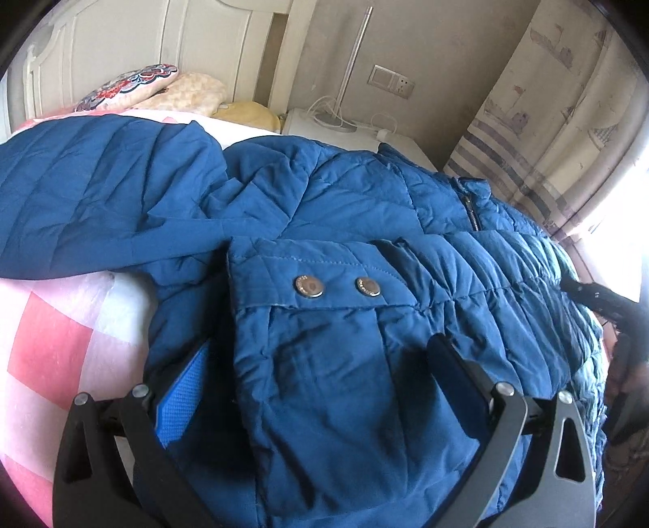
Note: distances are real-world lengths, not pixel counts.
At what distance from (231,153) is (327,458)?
0.736 ft

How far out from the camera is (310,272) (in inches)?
4.52

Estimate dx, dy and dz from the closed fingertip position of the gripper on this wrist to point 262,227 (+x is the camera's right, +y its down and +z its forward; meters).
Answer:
(-0.037, -0.058, 0.017)

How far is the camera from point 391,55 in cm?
64.6

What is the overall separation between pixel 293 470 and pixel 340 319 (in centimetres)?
6.4

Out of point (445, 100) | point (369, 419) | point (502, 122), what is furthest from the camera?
point (445, 100)

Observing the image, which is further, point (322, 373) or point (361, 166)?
point (361, 166)

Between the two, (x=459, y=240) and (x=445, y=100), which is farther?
(x=445, y=100)

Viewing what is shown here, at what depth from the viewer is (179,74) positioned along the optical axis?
1.789ft

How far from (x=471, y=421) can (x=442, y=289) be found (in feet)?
0.30

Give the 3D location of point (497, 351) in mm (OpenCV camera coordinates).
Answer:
(109, 53, 124)

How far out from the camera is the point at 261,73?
0.66 metres

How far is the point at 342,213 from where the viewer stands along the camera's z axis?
18.2 cm

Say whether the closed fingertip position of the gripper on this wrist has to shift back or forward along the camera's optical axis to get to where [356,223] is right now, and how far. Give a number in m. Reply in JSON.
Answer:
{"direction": "forward", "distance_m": 0.050}

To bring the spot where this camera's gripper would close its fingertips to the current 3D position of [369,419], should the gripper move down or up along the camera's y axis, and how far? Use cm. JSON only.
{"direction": "down", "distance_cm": 2.2}

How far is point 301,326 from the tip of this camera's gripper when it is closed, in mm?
35

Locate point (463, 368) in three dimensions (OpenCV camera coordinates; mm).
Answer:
(51, 37, 76)

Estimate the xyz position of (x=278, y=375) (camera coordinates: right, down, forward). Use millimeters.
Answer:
(-17, 39, 84)

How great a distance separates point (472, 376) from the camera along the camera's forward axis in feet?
0.23

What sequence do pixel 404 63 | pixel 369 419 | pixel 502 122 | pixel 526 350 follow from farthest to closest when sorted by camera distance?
pixel 404 63
pixel 502 122
pixel 526 350
pixel 369 419

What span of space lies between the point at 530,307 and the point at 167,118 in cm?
40.8

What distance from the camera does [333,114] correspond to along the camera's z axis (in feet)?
2.63

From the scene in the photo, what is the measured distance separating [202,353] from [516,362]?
187mm

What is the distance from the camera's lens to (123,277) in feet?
0.41

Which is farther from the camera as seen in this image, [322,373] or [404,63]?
[404,63]

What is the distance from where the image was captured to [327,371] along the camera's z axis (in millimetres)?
87

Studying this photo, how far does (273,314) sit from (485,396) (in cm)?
8.5
